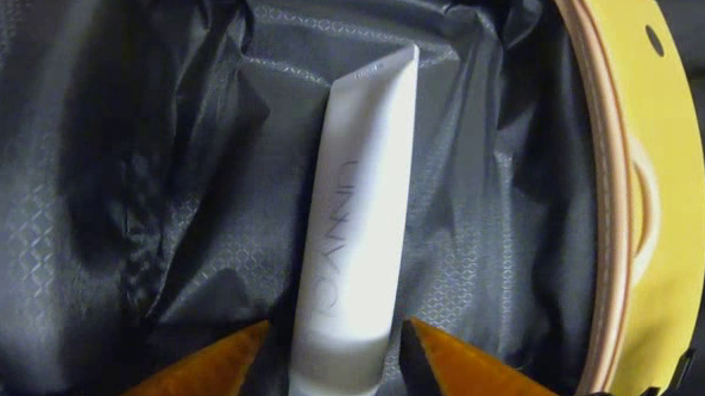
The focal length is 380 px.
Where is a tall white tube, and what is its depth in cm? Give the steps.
Pixel: (357, 214)
Opposite edges: (307, 233), (401, 246)
Apparent size = √((401 - 307)² + (246 - 233)²) = 95 px
Actual size ≈ 3.4 cm
Distance from the camera = focal length · actual size / apparent size = 380 · 3.4 / 95 = 13.6 cm
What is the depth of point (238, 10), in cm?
15.1
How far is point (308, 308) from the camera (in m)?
0.124
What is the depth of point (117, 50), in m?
0.088
